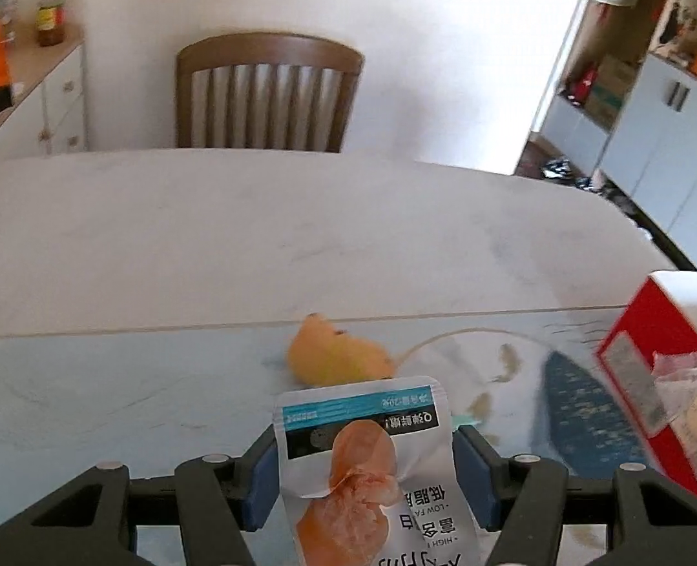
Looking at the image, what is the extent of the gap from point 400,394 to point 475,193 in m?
0.527

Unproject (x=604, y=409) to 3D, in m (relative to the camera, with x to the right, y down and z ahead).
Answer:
(0.232, 0.112, 0.386)

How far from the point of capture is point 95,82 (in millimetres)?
1025

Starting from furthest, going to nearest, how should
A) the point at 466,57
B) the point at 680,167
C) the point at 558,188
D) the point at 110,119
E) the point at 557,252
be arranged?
1. the point at 680,167
2. the point at 466,57
3. the point at 110,119
4. the point at 558,188
5. the point at 557,252

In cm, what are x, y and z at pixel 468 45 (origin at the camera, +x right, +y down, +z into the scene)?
(31.8, -65.8, 119.0)

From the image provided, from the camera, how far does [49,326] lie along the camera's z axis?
343mm

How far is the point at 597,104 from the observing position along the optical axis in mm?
2530

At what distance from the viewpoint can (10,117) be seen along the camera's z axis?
58.8cm

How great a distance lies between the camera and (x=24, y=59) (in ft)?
2.545

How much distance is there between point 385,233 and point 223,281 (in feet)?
0.618

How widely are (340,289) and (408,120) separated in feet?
3.325

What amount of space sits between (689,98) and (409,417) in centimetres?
259.6

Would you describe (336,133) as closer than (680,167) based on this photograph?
Yes

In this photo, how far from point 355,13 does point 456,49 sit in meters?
0.301

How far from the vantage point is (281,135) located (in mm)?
1210

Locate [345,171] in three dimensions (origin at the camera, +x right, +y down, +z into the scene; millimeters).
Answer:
(-4, -141, 607)

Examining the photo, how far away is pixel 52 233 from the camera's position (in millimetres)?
427

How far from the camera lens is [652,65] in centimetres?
207.3

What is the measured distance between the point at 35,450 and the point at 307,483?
245mm

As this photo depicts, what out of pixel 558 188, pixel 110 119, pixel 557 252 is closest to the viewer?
pixel 557 252

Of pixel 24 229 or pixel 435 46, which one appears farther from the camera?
pixel 435 46

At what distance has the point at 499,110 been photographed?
134.8 cm

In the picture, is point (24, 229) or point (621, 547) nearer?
point (621, 547)
